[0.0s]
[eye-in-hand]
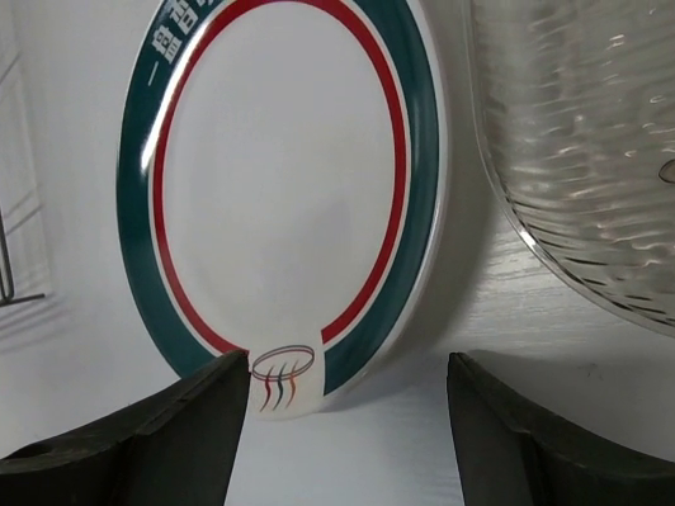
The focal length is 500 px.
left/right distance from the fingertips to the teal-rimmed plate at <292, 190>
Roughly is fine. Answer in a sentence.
Relative to the jaws, the side-to-side position of the teal-rimmed plate at <292, 190> is 1 in left.
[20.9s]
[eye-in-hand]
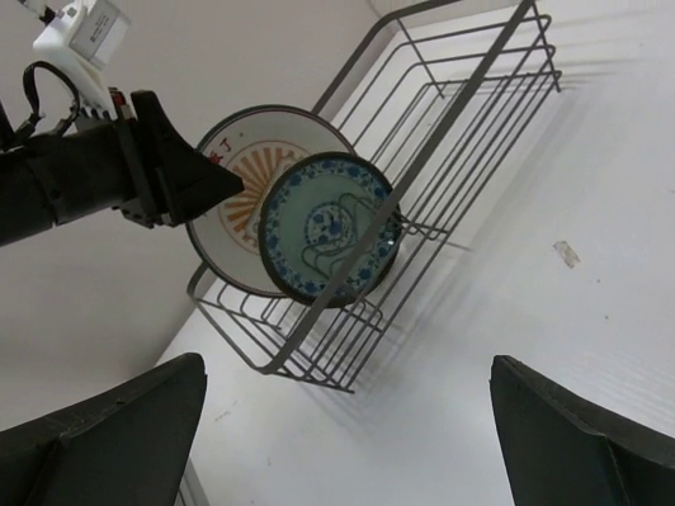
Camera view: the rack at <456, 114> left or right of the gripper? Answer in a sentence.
To center on the rack at <456, 114>, the arm must translate right.
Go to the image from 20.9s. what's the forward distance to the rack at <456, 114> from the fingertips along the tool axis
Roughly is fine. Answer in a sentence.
For the fingertips to be even with the rack at <456, 114>, the arm must advance 11 in.
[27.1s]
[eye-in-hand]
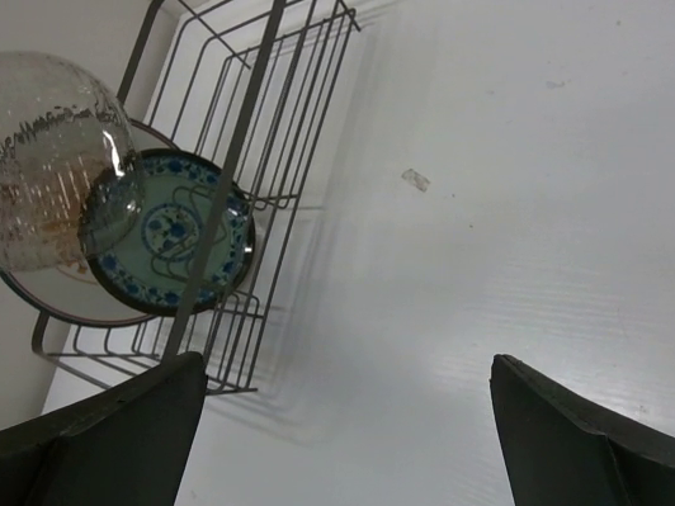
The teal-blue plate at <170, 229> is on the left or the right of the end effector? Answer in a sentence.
Horizontally, the teal-blue plate at <170, 229> is offset from the gripper to the left.
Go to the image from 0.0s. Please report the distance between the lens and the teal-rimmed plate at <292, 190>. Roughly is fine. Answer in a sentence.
The camera sees the teal-rimmed plate at <292, 190> at a depth of 7 in.
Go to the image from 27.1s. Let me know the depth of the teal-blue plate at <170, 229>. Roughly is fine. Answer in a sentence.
As far as I can tell, the teal-blue plate at <170, 229> is 18 in from the camera.
